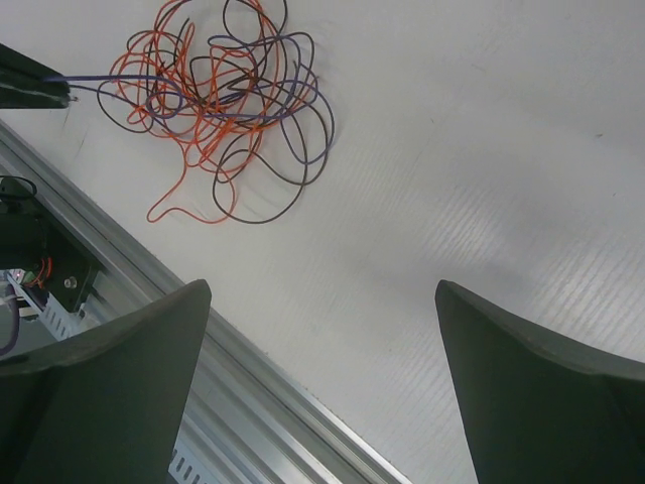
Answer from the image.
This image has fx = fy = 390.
<question>What's the distance to the spot at [29, 111] from the camera position, in mm? Reply in plain English.</question>
<answer>The estimated depth of the spot at [29, 111] from the camera is 469 millimeters.</answer>
<question>Answer this for the image: the spot at [439, 390] closer to the camera than the spot at [567, 360]? Yes or no?</question>
<answer>no</answer>
<question>I'd like the distance from the camera to the spot at [41, 44]. I need it in mm. Reply in plain English.</question>
<answer>The camera sees the spot at [41, 44] at a depth of 459 millimeters.</answer>
<question>How long would a straight line from the spot at [567, 360] to the spot at [376, 388] be, in mm? Reply in plain English.</question>
<answer>The actual distance between the spot at [567, 360] and the spot at [376, 388] is close to 241 millimeters.</answer>
